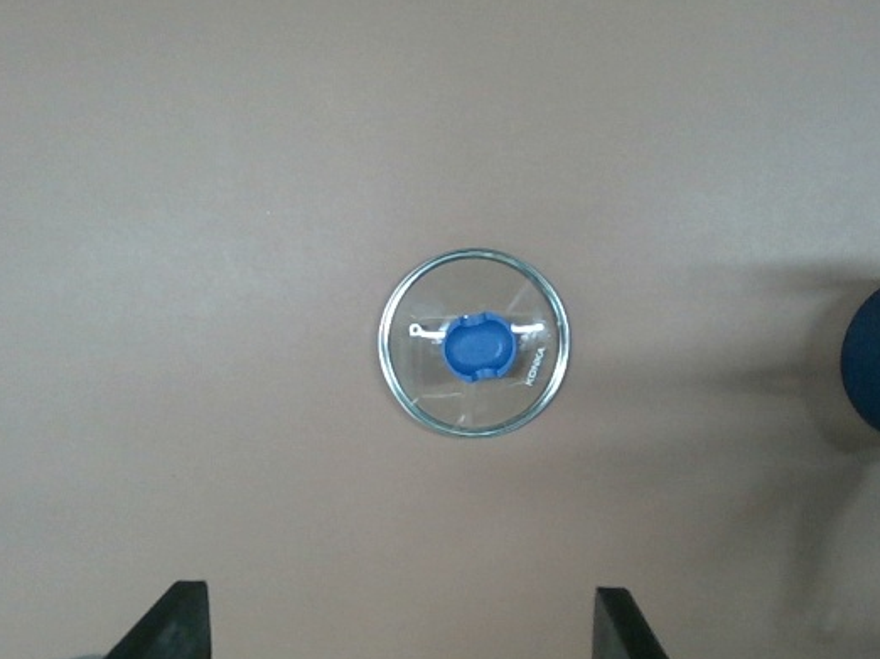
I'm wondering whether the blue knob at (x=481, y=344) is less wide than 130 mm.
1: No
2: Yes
2
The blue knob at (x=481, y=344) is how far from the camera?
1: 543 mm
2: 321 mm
1
